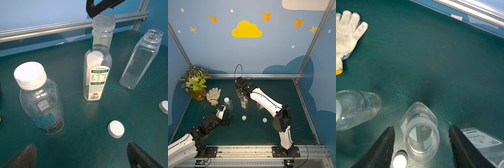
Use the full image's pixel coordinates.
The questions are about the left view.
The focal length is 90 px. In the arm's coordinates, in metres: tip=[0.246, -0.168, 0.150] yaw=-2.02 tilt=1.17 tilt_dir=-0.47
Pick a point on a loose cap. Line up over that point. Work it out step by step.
Loose cap: at (116, 128)
Going straight down, the gripper lands at: (79, 161)
Offset right in the image ≈ 0.091 m
Offset up in the image ≈ 0.062 m
Image right, in the arm's axes = (cos(yaw), sin(yaw)) = (cos(-2.02), sin(-2.02)) = (-0.434, -0.901)
Image up, in the arm's axes = (-sin(yaw), cos(yaw)) = (0.901, -0.434)
Move = offset right × image right + offset up × image up = 0.091 × (-0.434, -0.901) + 0.062 × (0.901, -0.434) = (0.016, -0.109) m
Target = tip + move = (0.246, -0.168) + (0.016, -0.109) = (0.262, -0.277) m
Length of the move = √(0.016² + (-0.109)²) = 0.110 m
Lined up before the move (within 0.02 m)? 0.110 ≥ 0.02, so no
